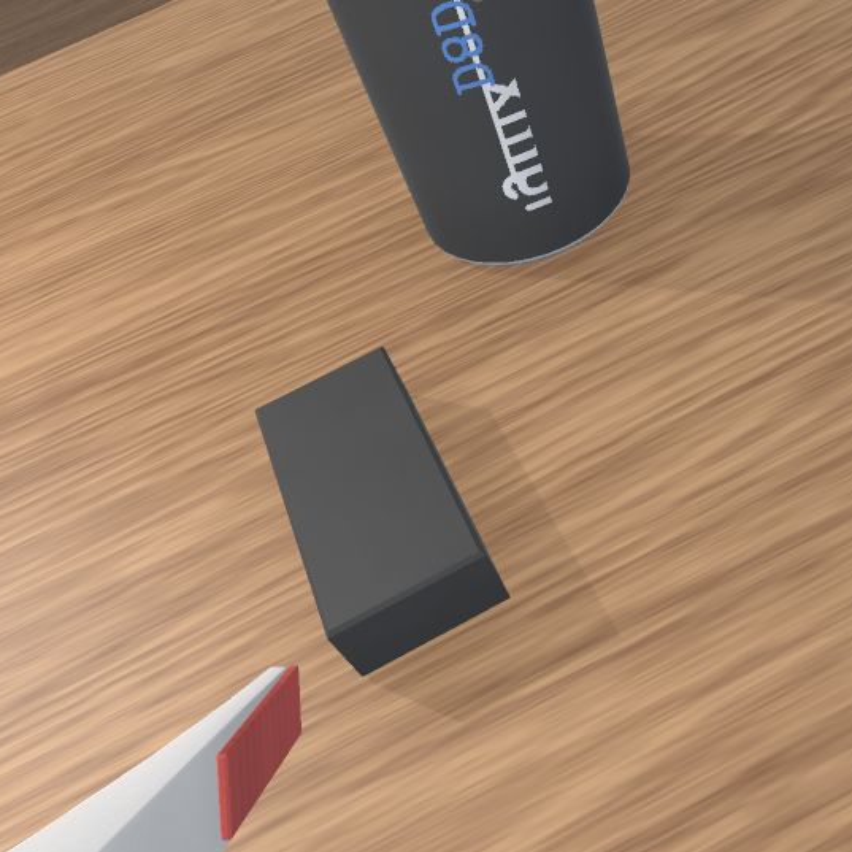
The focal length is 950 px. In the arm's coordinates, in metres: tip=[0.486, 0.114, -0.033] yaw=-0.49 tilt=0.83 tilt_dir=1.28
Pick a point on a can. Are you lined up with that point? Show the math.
Can: at (494, 119)
Spot straight below the gripper: (689, 812)
Error right in the picture ≈ -0.032 m
Error up in the picture ≈ 0.175 m
Picture right, in the arm's axes = (cos(yaw), sin(yaw)) = (cos(-0.49), sin(-0.49)) = (0.882, -0.471)
Picture up, in the arm's axes = (-sin(yaw), cos(yaw)) = (0.471, 0.882)
Move = error right · picture right + error up · picture up = -0.032 · (0.882, -0.471) + 0.175 · (0.471, 0.882) = (0.054, 0.169) m
Target = tip + move = (0.486, 0.114) + (0.054, 0.169) = (0.540, 0.283) m
Length of the move = √(0.054² + 0.169²) = 0.177 m
Lined up (within 0.02 m)? 0.177 ≥ 0.02, so no
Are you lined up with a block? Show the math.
Block: at (375, 514)
Spot straight below the gripper: (689, 812)
Error right in the picture ≈ -0.068 m
Error up in the picture ≈ 0.069 m
Picture right, in the arm's axes = (cos(yaw), sin(yaw)) = (cos(-0.49), sin(-0.49)) = (0.882, -0.471)
Picture up, in the arm's axes = (-sin(yaw), cos(yaw)) = (0.471, 0.882)
Move = error right · picture right + error up · picture up = -0.068 · (0.882, -0.471) + 0.069 · (0.471, 0.882) = (-0.027, 0.093) m
Target = tip + move = (0.486, 0.114) + (-0.027, 0.093) = (0.459, 0.207) m
Length of the move = √((-0.027)² + 0.093²) = 0.097 m
Lined up (within 0.02 m)? 0.097 ≥ 0.02, so no
